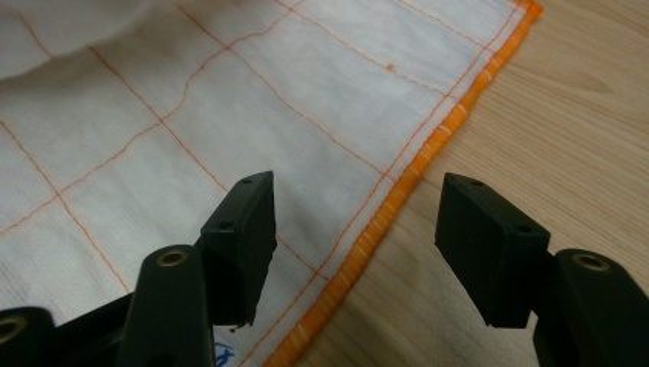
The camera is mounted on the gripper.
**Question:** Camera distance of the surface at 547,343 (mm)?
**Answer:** 62

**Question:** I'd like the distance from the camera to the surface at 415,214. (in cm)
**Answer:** 12.5

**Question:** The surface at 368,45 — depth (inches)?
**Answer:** 6.3

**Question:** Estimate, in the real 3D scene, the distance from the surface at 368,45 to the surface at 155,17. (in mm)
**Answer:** 105

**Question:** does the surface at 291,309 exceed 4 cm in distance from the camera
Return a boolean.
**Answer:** true

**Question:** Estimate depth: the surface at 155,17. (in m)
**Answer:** 0.162

